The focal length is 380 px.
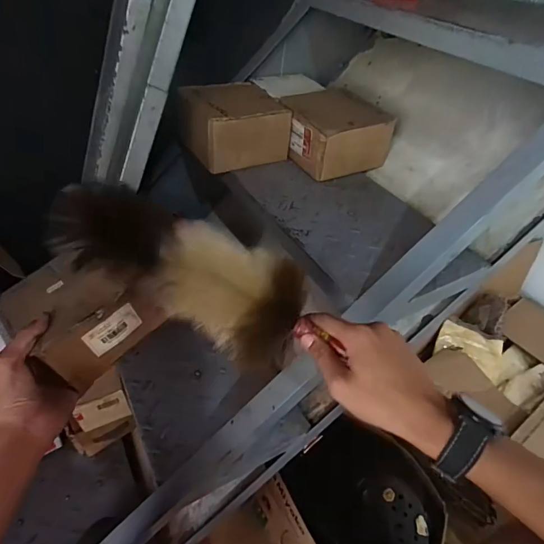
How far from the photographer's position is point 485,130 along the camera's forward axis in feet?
2.325

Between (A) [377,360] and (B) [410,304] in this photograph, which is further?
(B) [410,304]

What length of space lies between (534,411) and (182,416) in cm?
75.5

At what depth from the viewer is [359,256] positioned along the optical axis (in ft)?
1.906

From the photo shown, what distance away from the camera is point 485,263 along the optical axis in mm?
596

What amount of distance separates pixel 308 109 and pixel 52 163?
747 millimetres

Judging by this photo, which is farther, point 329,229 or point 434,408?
point 329,229

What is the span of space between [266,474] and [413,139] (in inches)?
27.91

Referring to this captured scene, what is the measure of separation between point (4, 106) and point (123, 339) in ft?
2.537

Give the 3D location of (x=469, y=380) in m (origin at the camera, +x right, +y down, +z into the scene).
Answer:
(0.473, 0.260, 0.912)

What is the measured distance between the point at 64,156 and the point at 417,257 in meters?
1.023

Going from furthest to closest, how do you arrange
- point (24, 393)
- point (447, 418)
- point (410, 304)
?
point (410, 304)
point (24, 393)
point (447, 418)

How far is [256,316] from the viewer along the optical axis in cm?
36.8

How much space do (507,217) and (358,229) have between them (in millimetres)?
254

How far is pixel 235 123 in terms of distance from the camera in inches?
26.78

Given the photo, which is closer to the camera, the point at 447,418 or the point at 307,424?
the point at 447,418

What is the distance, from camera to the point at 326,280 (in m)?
0.545

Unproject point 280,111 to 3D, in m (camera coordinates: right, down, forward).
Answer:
(0.015, -0.304, 0.723)

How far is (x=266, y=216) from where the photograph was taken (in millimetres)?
654

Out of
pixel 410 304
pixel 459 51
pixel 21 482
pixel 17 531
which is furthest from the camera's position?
pixel 17 531

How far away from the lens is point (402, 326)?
0.653 metres

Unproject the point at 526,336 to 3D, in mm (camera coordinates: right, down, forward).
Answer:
(728, 184, 1089)

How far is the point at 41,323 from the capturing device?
0.419 m
